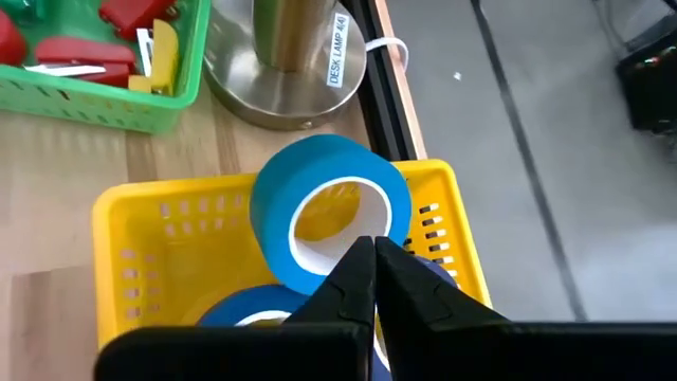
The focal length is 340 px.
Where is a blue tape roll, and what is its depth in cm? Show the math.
Location: (325, 160)
Opposite edges: (259, 242), (394, 167)
Size in the image = sqrt((394 - 259)**2 + (242 - 167)**2) = 154 px
Real size ~ 5.4 cm
Distance from the camera = focal length * real size / size in the image = 340 * 5.4 / 154 = 11.9 cm
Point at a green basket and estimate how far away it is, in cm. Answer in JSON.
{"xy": [111, 100], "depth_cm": 13.2}
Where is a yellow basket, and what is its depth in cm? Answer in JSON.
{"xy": [177, 252], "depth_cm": 16.5}
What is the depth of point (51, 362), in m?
0.138
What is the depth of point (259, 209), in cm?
11.8
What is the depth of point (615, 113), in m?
2.058
